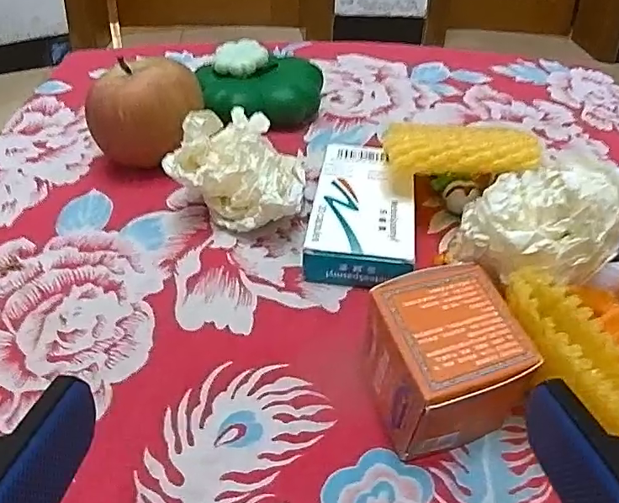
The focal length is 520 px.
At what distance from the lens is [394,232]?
0.232m

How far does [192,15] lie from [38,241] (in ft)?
6.409

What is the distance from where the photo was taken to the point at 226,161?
243mm

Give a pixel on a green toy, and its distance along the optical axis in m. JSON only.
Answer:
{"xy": [261, 85], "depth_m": 0.328}

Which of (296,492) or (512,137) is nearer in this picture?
(296,492)

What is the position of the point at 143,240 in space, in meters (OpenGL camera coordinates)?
(-0.084, 0.005, -0.253)

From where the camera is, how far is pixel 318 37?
71.48 inches

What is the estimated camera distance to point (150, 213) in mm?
269

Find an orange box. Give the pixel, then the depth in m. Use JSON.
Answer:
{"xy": [442, 354], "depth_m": 0.154}

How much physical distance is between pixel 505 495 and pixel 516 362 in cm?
5.3

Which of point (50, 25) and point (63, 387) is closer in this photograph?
point (63, 387)

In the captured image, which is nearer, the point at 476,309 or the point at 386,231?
the point at 476,309

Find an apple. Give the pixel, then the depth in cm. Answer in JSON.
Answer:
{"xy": [140, 110], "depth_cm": 26.1}

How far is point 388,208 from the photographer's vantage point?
0.804 feet

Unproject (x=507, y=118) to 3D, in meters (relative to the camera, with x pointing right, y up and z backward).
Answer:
(0.149, 0.099, -0.360)

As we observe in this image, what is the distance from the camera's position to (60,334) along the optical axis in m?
0.206

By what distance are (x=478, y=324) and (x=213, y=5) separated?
204.8 centimetres

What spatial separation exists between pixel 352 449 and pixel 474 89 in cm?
32.1

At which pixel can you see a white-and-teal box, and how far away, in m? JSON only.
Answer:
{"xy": [362, 224], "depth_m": 0.235}

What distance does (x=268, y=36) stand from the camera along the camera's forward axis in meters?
1.863

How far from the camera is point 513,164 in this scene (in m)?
0.229
